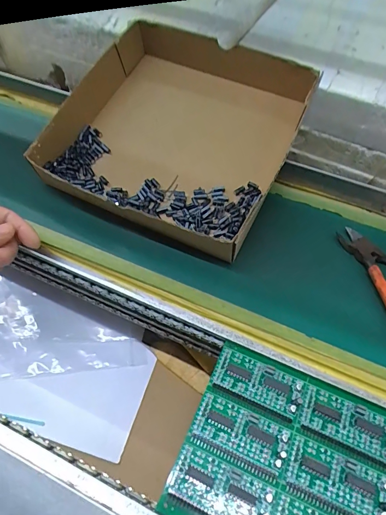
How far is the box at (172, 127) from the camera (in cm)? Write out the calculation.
Edges: (77, 85), (279, 172)
Physical size ≈ 23.5 cm
Size in the image = sqrt((279 - 77)^2 + (172 - 85)^2) = 220 px
Focal length ≈ 350 px
Depth = focal length * physical size / size in the image = 350 * 23.5 / 220 = 37.4 cm
